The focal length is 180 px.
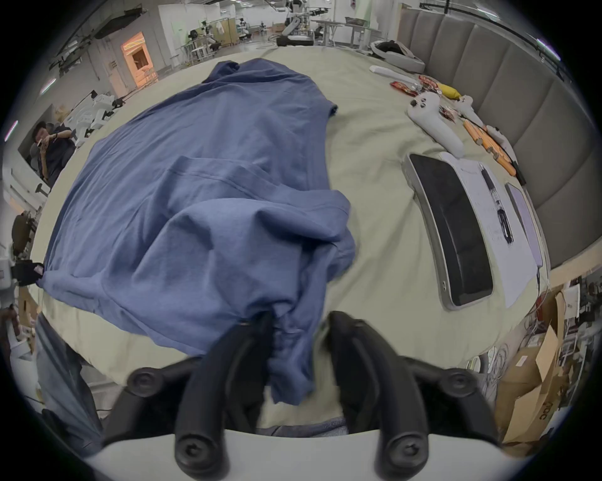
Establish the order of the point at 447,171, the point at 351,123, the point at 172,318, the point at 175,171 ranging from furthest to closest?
the point at 351,123
the point at 447,171
the point at 175,171
the point at 172,318

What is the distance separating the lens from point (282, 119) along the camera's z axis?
18.7 cm

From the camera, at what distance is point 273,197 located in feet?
0.44

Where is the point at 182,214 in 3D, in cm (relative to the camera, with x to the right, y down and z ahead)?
(-7.6, -1.7, 9.7)

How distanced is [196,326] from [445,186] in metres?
0.25

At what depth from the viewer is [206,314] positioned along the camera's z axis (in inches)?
3.73

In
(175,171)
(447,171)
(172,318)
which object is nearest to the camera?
(172,318)

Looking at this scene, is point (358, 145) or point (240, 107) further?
point (240, 107)

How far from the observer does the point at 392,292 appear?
11.5 centimetres

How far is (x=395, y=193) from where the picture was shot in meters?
0.15

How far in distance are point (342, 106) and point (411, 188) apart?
16.0 centimetres

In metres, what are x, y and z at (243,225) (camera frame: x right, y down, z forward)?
(-0.032, -0.009, 0.094)

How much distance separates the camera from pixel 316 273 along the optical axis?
0.371 ft

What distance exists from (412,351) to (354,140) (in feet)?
0.68

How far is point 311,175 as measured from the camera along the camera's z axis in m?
0.15

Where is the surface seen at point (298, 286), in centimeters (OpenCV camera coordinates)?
(-0.2, 2.8, 11.0)

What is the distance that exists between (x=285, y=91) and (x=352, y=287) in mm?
300

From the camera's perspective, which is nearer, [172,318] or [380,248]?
[172,318]

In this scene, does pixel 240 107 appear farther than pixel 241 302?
Yes

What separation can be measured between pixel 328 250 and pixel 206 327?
0.10m

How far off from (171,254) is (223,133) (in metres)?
0.16

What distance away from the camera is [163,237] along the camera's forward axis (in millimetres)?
99

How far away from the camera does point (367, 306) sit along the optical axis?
0.11m
